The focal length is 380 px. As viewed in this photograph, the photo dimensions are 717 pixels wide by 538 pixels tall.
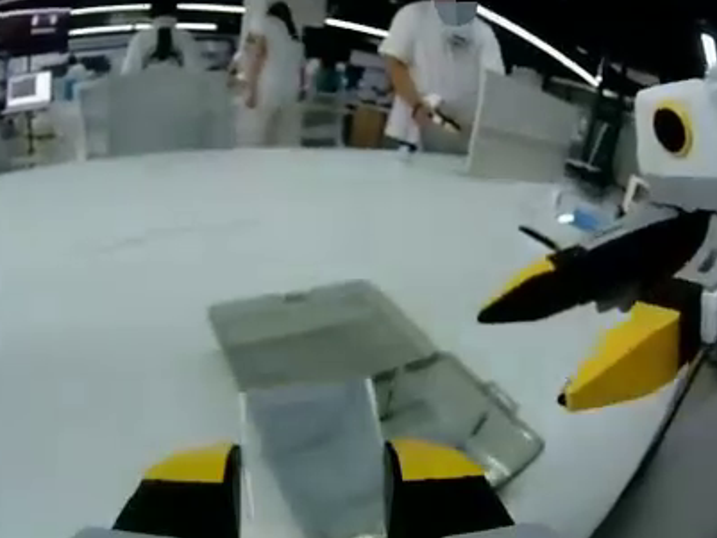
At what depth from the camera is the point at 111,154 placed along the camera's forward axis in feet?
3.016

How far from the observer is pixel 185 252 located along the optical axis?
0.464 m

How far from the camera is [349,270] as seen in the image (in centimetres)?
49.3

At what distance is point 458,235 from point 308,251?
305mm

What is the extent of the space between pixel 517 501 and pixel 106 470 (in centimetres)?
29.2

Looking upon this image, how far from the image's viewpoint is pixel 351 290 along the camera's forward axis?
36.8 centimetres

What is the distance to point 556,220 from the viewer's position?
0.952 meters

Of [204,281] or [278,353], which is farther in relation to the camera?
[204,281]

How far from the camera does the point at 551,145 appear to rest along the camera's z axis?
4.582ft

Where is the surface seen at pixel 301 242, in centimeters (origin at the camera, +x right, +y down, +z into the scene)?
(-8.3, -3.9, 55.0)

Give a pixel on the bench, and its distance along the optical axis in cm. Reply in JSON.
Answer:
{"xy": [38, 329], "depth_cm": 27.8}

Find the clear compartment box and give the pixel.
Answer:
[378, 419]

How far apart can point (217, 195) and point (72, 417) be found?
539 mm

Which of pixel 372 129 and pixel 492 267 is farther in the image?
pixel 372 129

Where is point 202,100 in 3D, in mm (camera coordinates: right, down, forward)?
(-504, -574, 1113)

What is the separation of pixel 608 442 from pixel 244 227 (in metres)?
0.558

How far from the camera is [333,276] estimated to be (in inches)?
18.69

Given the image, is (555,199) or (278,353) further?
(555,199)

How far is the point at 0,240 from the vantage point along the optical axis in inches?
15.96
